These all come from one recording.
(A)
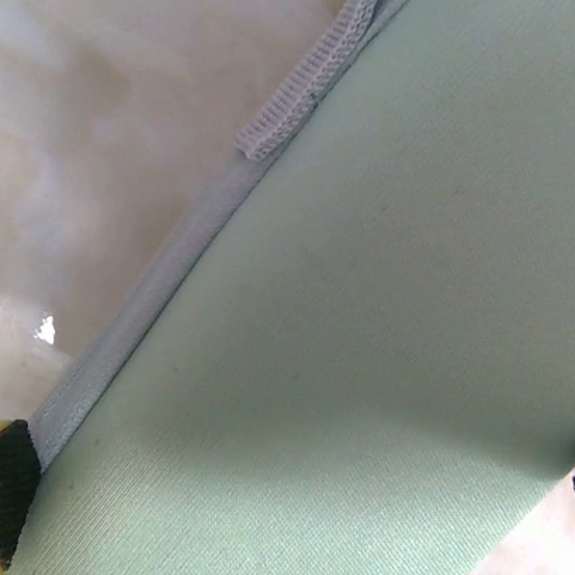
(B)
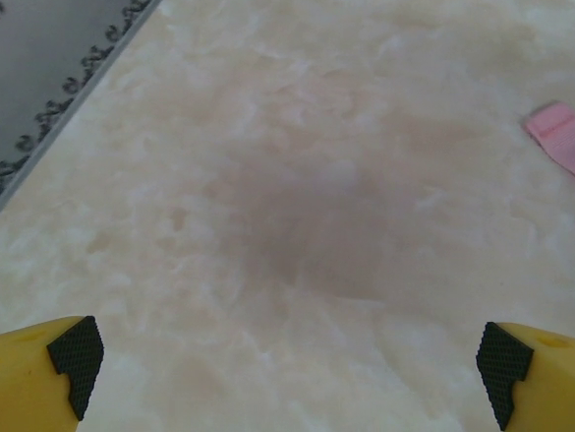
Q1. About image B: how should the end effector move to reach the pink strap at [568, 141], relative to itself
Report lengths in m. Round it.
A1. 0.15 to the right, 0.01 up, 0.12 forward

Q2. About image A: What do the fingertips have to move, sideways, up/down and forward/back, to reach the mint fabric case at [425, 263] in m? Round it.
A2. 0.02 to the right, 0.03 up, 0.01 forward

